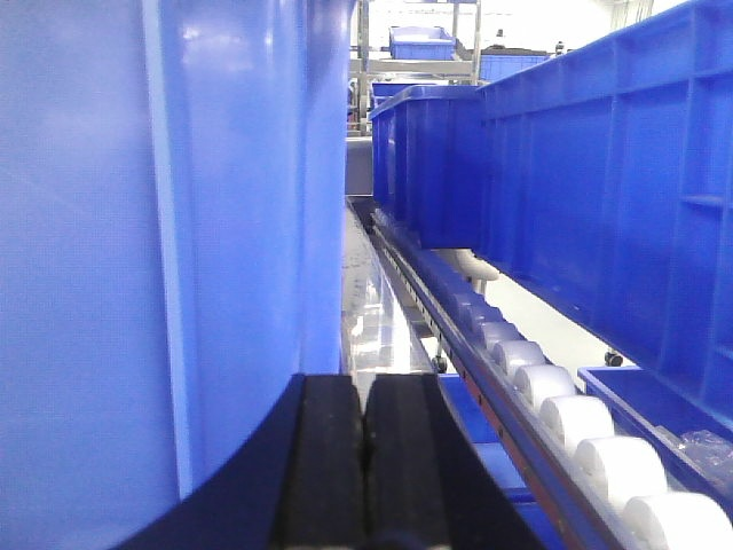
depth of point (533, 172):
43.7 cm.
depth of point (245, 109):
15.3 cm.
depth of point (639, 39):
27.6 cm.
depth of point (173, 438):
18.5 cm.
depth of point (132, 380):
17.8 cm.
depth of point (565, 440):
28.2 cm.
